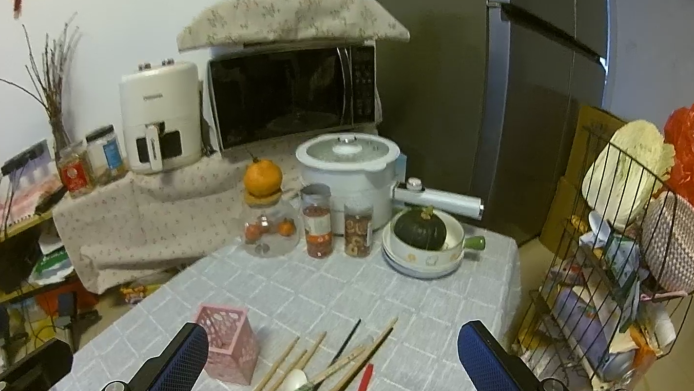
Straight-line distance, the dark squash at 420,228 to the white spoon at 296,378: 33 centimetres.
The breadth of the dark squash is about 10 centimetres.
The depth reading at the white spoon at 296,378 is 40 centimetres.
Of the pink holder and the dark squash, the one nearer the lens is the pink holder.
